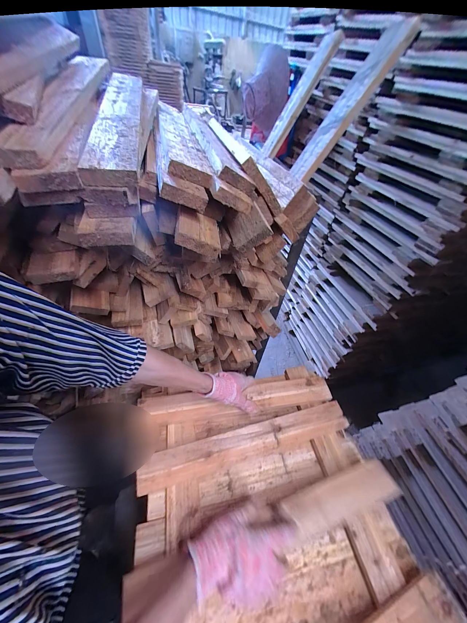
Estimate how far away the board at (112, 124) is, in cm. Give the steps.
Endpoints: (123, 74), (106, 188)
Physical span ≈ 18.9 cm
Apparent span = √((123 − 106)² + (188 − 74)²) = 115 px
Focal length ≈ 230 px
Distance = focal length × physical span / apparent span = 230 × 18.9 / 115 = 37.8 cm
